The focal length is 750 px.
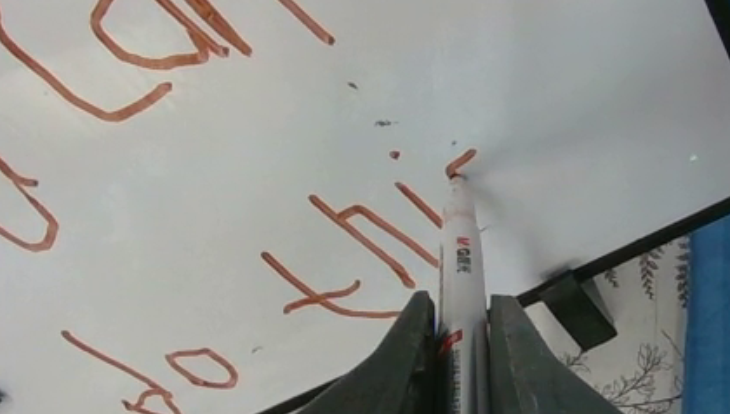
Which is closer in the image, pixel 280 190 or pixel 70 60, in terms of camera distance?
pixel 70 60

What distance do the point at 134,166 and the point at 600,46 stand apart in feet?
0.425

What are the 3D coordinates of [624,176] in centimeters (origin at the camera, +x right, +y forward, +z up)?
(7.5, 20.9, 0.9)

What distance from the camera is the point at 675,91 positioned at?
19.1cm

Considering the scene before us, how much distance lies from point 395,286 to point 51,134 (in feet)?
0.348

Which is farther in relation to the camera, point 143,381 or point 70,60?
point 143,381

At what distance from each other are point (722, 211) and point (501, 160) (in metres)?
0.070

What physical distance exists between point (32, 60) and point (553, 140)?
0.135 m

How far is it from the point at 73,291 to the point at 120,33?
9.4 centimetres

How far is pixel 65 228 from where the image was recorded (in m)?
0.233

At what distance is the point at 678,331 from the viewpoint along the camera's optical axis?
239mm

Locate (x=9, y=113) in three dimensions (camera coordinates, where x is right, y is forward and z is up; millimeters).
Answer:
(-91, 210, 24)

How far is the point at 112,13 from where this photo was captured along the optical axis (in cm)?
19.0

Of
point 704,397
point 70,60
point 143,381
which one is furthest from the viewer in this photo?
point 143,381

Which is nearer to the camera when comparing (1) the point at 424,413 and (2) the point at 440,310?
(1) the point at 424,413

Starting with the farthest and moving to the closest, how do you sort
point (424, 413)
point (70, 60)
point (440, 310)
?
point (70, 60) → point (440, 310) → point (424, 413)

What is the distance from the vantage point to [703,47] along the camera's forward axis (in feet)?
0.601

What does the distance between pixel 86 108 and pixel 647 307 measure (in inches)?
7.17

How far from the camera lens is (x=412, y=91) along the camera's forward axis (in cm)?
19.6

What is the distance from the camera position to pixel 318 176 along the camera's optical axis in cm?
21.5

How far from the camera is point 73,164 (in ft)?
0.716

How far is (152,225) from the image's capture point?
0.756 feet

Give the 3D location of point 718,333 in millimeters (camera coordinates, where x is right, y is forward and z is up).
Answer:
(110, 220, -39)
